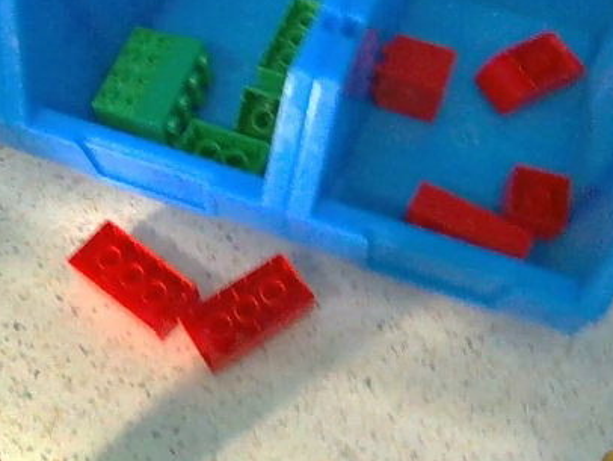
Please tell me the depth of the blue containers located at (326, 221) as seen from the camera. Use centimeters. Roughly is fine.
Roughly 28 cm.
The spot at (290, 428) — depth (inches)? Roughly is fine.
Roughly 11 in.
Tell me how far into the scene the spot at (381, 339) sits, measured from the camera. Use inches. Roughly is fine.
Roughly 12 in.
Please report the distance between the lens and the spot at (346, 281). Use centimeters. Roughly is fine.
Roughly 33 cm.
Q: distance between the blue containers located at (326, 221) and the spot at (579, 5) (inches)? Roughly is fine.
Roughly 10 in.
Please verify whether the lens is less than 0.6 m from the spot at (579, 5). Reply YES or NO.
YES.
